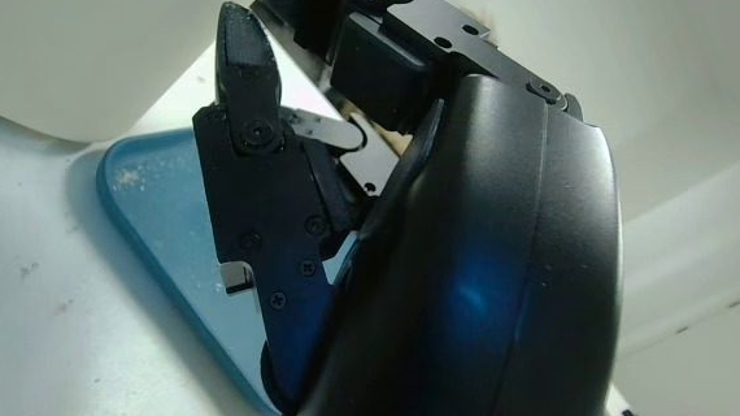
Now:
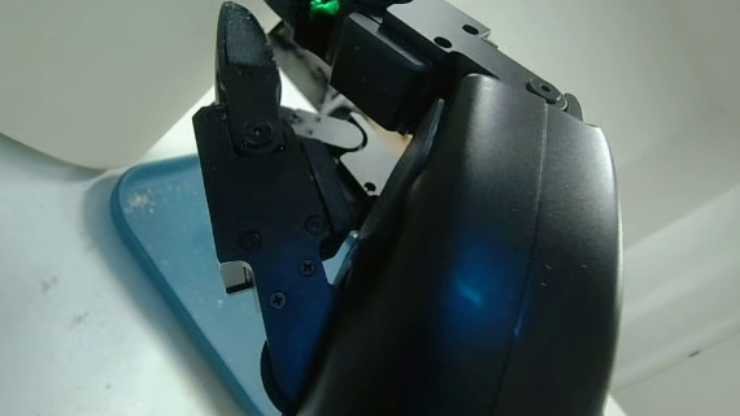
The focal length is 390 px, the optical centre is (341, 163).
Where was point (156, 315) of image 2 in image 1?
[149, 301]
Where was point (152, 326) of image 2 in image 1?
[145, 313]
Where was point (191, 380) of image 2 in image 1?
[189, 369]
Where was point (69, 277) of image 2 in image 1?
[51, 261]
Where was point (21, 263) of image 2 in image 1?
out of view
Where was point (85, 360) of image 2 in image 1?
[70, 352]
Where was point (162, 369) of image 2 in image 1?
[157, 359]
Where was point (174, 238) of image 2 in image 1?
[168, 218]
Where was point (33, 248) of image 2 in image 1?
[9, 230]
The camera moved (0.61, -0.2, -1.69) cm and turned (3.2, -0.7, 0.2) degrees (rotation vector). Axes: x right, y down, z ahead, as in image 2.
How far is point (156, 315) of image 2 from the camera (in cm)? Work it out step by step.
In image 1: (149, 301)
Lens distortion: small
With the camera's turn undone = (149, 301) rotated by (-3.2, 0.7, -0.2) degrees = (151, 326)
Parallax in y = 326 - 315 = 11 px
Pixels from centre = 326 - 163 = 163 px
Depth = (focal length × move down - pixels from centre × move ahead) / parallax = (390 × (-0.2) - 163 × (-1.69)) / 11 = (-78 - (-275.47)) / 11 = 197.47 / 11 = 18.0 cm
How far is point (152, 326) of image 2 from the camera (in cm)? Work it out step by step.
In image 1: (145, 313)
Lens distortion: small
With the camera's turn undone = (145, 313) rotated by (-3.2, 0.7, -0.2) degrees = (147, 338)
Parallax in y = 338 - 326 = 12 px
Pixels from centre = 338 - 163 = 175 px
Depth = (focal length × move down - pixels from centre × move ahead) / parallax = (390 × (-0.2) - 175 × (-1.69)) / 12 = (-78 - (-295.75)) / 12 = 217.75 / 12 = 18.1 cm
